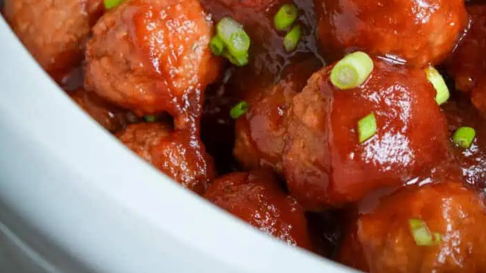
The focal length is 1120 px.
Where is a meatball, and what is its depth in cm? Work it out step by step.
Position in the image: (338, 135)
Edges: (284, 169), (436, 103)
Span in pixels = √((436 − 284)² + (169 − 103)²) = 166 px
Actual span ≈ 3.1 cm
Depth = focal length × actual span / span in pixels = 1120 × 3.1 / 166 = 20.9 cm
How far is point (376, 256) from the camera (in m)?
0.197
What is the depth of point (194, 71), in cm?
22.8
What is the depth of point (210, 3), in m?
0.236
